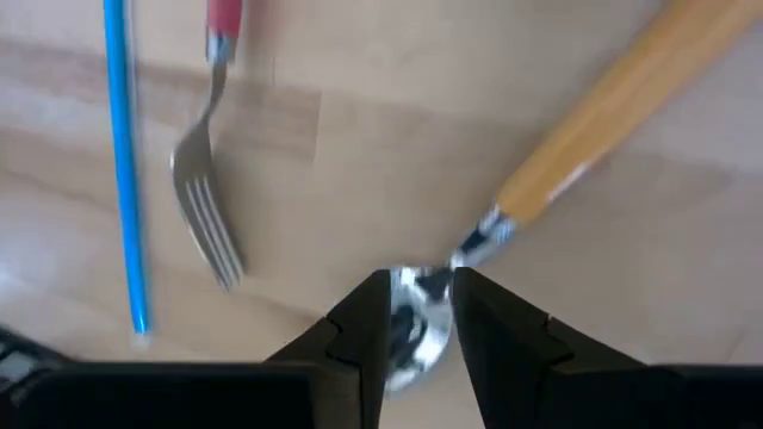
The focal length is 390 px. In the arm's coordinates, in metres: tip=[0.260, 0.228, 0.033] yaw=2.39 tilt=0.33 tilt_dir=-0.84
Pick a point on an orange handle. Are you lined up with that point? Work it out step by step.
Orange handle: pixel (608, 113)
Going straight down, the gripper lands at: (445, 235)
Error right in the image ≈ 0.046 m
Error up in the image ≈ 0.044 m
Image right, in the arm's axes = (cos(yaw), sin(yaw)) = (cos(2.39), sin(2.39)) = (-0.731, 0.683)
Image up, in the arm's axes = (-sin(yaw), cos(yaw)) = (-0.683, -0.731)
Move = error right × image right + error up × image up = 0.046 × (-0.731, 0.683) + 0.044 × (-0.683, -0.731) = (-0.064, -0.001) m
Target = tip + move = (0.260, 0.228) + (-0.064, -0.001) = (0.196, 0.227) m
Length of the move = √((-0.064)² + (-0.001)²) = 0.064 m
Lined up (within 0.02 m)? 0.064 ≥ 0.02, so no
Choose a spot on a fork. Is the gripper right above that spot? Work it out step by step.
Fork: pixel (205, 227)
Going straight down, the gripper lands at: (445, 235)
Error right in the image ≈ -0.102 m
Error up in the image ≈ -0.006 m (measured parallel to the ground, though from here the point appears above the landing spot)
Image right, in the arm's axes = (cos(yaw), sin(yaw)) = (cos(2.39), sin(2.39)) = (-0.731, 0.683)
Image up, in the arm's axes = (-sin(yaw), cos(yaw)) = (-0.683, -0.731)
Move = error right × image right + error up × image up = -0.102 × (-0.731, 0.683) + (-0.006) × (-0.683, -0.731) = (0.079, -0.065) m
Target = tip + move = (0.260, 0.228) + (0.079, -0.065) = (0.339, 0.163) m
Length of the move = √(0.079² + (-0.065)²) = 0.102 m
Lined up (within 0.02 m)? 0.102 ≥ 0.02, so no
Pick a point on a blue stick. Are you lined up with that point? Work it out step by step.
Blue stick: pixel (123, 167)
Going straight down, the gripper lands at: (445, 235)
Error right in the image ≈ -0.152 m
Error up in the image ≈ 0.016 m
Image right, in the arm's axes = (cos(yaw), sin(yaw)) = (cos(2.39), sin(2.39)) = (-0.731, 0.683)
Image up, in the arm's axes = (-sin(yaw), cos(yaw)) = (-0.683, -0.731)
Move = error right × image right + error up × image up = -0.152 × (-0.731, 0.683) + 0.016 × (-0.683, -0.731) = (0.100, -0.116) m
Target = tip + move = (0.260, 0.228) + (0.100, -0.116) = (0.360, 0.112) m
Length of the move = √(0.100² + (-0.116)²) = 0.153 m
Lined up (within 0.02 m)? 0.153 ≥ 0.02, so no
